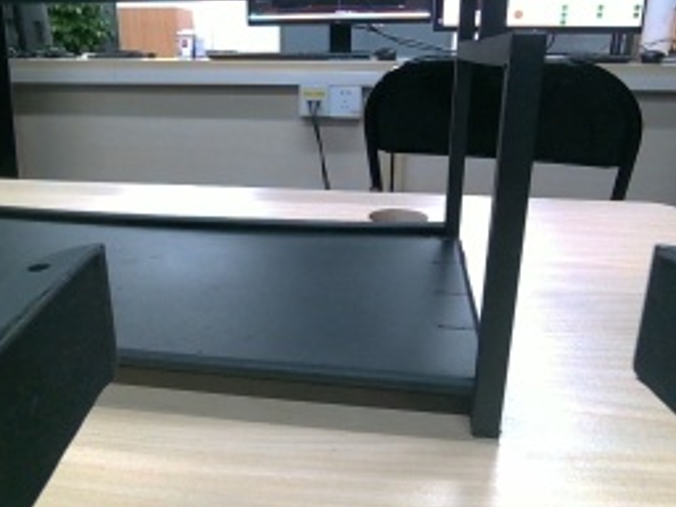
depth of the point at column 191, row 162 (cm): 165.1
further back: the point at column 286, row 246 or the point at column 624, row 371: point at column 286, row 246
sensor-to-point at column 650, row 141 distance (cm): 142.5
